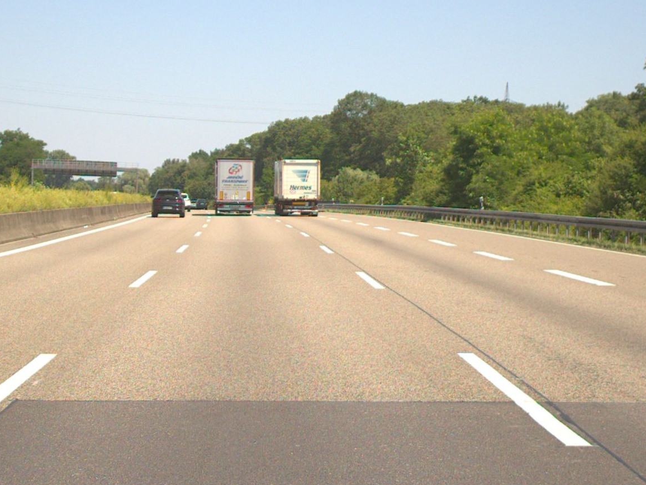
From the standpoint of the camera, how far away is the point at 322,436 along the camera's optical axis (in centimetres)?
1172

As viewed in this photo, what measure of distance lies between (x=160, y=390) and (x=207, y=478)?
4.29 m

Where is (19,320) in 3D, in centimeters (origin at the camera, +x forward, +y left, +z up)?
(2144, 340, -87)

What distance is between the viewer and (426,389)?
14618 millimetres

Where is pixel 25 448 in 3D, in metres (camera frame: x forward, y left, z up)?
(11.05, 1.71, -1.18)

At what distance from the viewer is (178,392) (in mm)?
14391

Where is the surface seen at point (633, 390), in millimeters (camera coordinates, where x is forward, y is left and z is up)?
(14706, -2373, -1124)

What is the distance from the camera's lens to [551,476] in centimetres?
1025

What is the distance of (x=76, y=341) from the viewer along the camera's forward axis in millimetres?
18710

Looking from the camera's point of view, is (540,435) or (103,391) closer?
(540,435)

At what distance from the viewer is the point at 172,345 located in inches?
715

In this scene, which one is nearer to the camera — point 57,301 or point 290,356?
point 290,356

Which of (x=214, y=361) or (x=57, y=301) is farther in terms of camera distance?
(x=57, y=301)

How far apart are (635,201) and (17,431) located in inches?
2195

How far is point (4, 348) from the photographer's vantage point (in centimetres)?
1780

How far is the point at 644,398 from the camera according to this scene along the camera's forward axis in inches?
557

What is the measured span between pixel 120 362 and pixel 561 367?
3.81 metres

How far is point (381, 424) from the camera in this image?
1237cm

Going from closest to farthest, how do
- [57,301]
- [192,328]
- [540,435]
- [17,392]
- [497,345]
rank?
[540,435] < [17,392] < [497,345] < [192,328] < [57,301]

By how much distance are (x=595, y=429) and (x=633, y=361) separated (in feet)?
16.4

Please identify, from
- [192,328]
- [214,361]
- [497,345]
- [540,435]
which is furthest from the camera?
[192,328]

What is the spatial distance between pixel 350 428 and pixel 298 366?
4.00m

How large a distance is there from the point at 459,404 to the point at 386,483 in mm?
3732
